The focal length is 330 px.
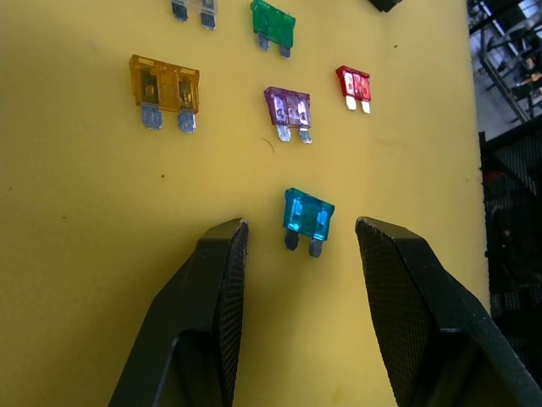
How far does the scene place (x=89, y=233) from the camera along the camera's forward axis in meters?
0.076

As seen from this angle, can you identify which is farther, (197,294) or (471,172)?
(471,172)

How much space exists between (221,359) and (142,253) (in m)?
0.034

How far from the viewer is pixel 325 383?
0.315 feet

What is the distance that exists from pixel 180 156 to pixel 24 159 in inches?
1.43

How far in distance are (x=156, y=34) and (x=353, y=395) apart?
0.125m

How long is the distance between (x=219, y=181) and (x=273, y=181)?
0.019 meters

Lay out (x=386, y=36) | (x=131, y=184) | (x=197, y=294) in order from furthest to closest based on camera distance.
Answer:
(x=386, y=36) > (x=131, y=184) > (x=197, y=294)

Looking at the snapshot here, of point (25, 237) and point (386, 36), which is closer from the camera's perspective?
point (25, 237)

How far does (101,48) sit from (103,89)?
12 mm

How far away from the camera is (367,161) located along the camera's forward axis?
0.139m

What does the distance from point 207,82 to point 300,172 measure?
0.141 feet

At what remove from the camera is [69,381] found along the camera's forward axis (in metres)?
0.066

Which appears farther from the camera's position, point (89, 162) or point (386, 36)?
point (386, 36)

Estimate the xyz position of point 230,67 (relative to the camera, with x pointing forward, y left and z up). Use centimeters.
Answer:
(11.4, 1.3, 4.5)

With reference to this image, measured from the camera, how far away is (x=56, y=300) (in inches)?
2.74

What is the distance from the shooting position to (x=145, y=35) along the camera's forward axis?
0.098 m

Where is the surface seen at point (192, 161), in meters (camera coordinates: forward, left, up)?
(0.096, 0.022, 0.011)

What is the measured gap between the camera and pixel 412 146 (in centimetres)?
16.2

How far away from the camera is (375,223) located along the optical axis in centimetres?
9.1

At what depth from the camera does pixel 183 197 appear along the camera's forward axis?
9.2 centimetres

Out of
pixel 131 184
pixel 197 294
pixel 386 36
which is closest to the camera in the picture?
pixel 197 294

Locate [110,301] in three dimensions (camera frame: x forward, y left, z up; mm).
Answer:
(74, 35, -23)
